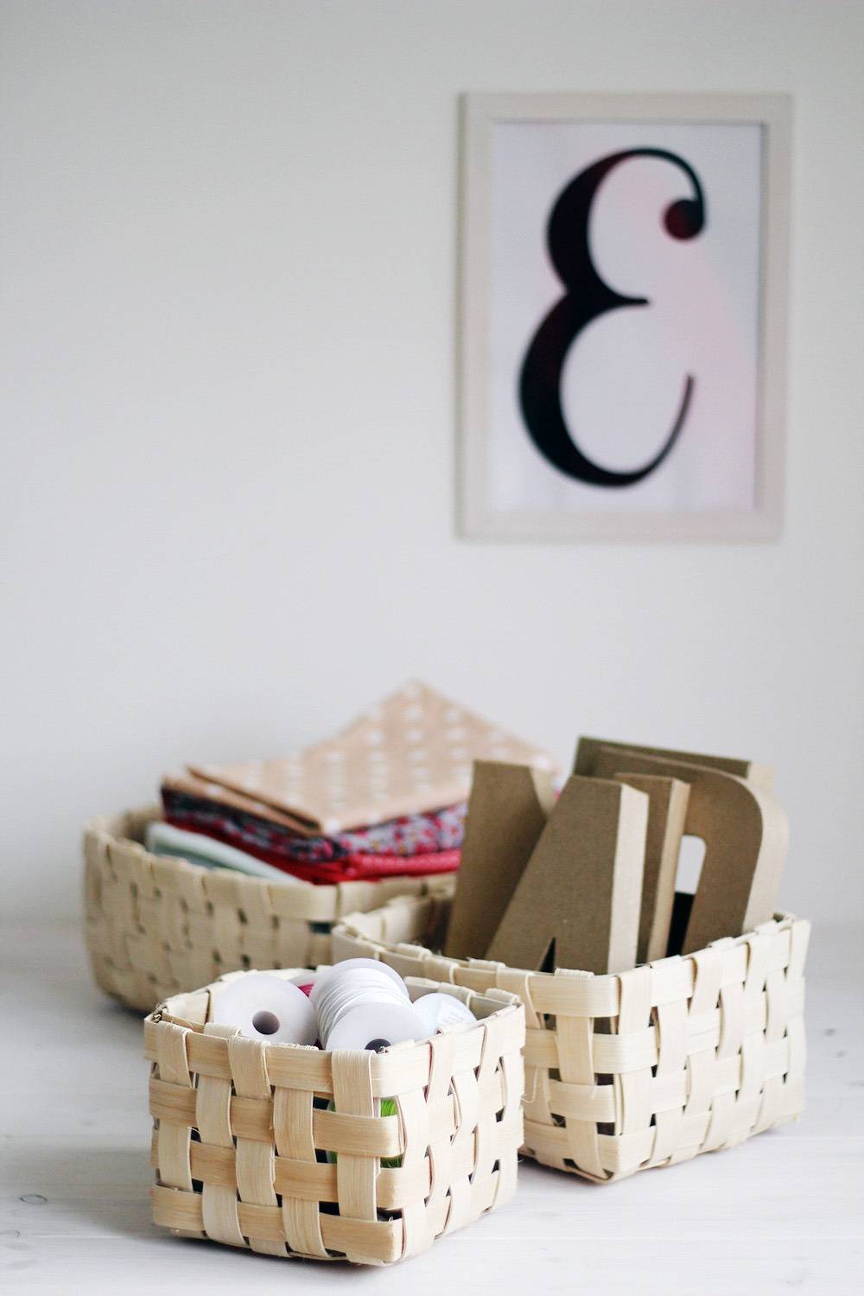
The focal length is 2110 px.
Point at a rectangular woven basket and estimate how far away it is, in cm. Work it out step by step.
Position in the image: (635, 1041)
Opposite edges: (332, 956), (802, 1080)
Apparent size = √((802 − 332)² + (1080 − 956)²) = 486 px
Real size ≈ 26.0 cm
Distance = focal length × real size ÷ apparent size = 2110 × 26.0 ÷ 486 = 112.9 cm
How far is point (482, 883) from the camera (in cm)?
126.5
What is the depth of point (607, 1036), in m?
1.101
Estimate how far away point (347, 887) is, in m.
1.308
